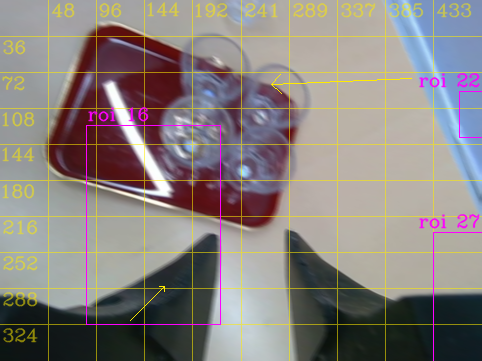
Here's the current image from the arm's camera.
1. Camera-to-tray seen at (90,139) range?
Approximately 31.5 centimetres.
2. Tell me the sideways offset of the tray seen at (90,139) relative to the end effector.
Estimate: 16.4 centimetres left.
